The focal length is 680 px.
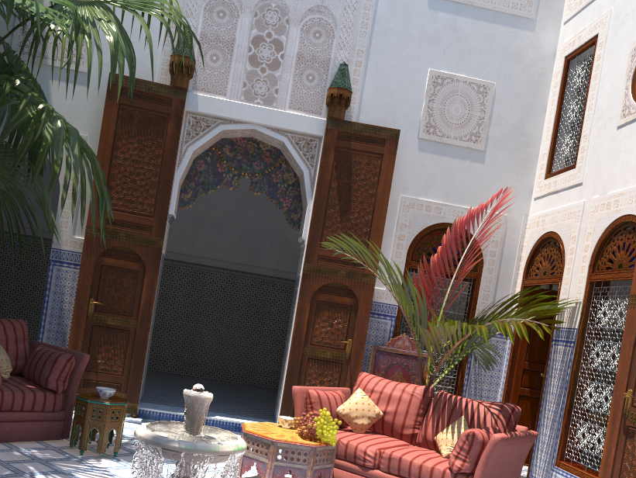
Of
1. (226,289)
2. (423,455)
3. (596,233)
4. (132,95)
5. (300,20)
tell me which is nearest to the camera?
(423,455)

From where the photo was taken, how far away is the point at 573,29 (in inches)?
222

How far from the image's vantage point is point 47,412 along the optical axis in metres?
3.82

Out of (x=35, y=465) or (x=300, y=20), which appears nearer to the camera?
(x=35, y=465)

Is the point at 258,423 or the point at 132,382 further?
the point at 132,382

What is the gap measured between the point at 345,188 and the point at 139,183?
157 centimetres

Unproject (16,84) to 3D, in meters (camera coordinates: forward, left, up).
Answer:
(3.67, 1.59, 0.81)

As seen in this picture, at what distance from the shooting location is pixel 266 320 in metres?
8.02

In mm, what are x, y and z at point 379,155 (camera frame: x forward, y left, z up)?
(5423, -470, 633)

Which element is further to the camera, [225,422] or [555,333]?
[225,422]

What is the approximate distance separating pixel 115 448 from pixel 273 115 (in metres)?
2.83

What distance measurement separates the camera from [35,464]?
10.9ft

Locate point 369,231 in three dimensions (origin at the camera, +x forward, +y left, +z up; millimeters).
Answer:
(5356, -401, 51)

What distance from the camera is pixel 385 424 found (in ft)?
13.5

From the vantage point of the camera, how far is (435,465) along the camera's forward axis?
351 cm

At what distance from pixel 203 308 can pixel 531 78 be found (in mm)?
4278

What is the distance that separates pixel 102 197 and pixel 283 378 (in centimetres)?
203

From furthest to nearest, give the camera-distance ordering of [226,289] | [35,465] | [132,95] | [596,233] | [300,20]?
[226,289]
[300,20]
[596,233]
[132,95]
[35,465]

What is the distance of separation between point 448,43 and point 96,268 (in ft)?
10.7

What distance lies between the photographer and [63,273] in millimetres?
5073

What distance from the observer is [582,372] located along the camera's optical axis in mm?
4490

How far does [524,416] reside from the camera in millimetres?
5359

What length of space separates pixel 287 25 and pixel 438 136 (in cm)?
145
